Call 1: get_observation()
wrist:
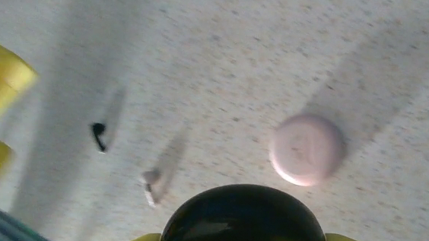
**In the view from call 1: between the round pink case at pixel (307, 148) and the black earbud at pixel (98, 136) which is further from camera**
black earbud

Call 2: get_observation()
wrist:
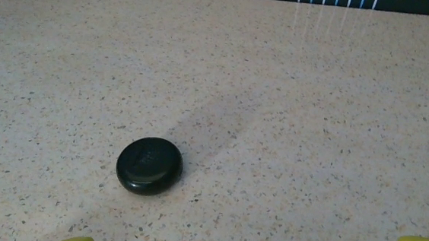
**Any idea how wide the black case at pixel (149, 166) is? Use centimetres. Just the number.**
4.8

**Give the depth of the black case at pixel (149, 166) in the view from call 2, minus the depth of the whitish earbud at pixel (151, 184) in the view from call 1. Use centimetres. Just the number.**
-6.1

